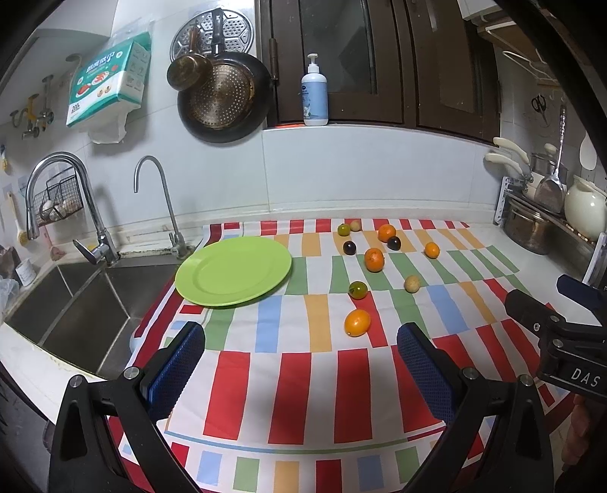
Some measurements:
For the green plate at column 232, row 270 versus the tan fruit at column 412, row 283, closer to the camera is the tan fruit.
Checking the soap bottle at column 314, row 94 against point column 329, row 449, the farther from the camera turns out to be the soap bottle at column 314, row 94.
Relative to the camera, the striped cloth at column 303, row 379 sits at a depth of 23.8 cm.
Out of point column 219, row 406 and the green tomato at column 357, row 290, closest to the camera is point column 219, row 406.
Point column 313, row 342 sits 28.4 cm from the camera.
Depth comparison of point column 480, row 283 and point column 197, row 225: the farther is point column 197, row 225.
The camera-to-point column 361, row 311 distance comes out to 29.2 cm.
